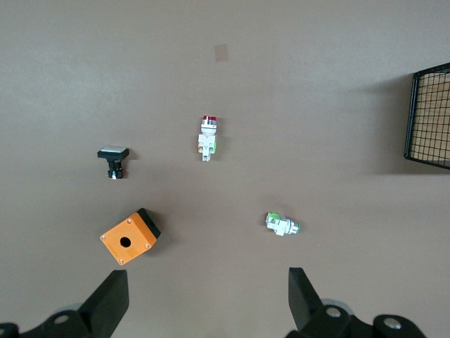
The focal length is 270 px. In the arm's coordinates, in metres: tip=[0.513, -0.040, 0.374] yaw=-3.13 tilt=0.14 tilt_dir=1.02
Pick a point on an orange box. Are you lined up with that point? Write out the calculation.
Orange box: at (135, 235)
Where the gripper would land: (236, 163)
Gap right in the picture ≈ -0.190 m
Gap up in the picture ≈ -0.125 m
Picture right, in the arm's axes = (cos(yaw), sin(yaw)) = (cos(-3.13), sin(-3.13)) = (-1.000, -0.012)
Picture up, in the arm's axes = (-sin(yaw), cos(yaw)) = (0.012, -1.000)
Move = gap right · picture right + gap up · picture up = -0.190 · (-1.000, -0.012) + (-0.125) · (0.012, -1.000) = (0.189, 0.127) m
Goal = tip + move = (0.513, -0.040) + (0.189, 0.127) = (0.702, 0.087) m
Length of the move = √(0.189² + 0.127²) = 0.228 m
Lined up (within 0.02 m)? 0.228 ≥ 0.02, so no
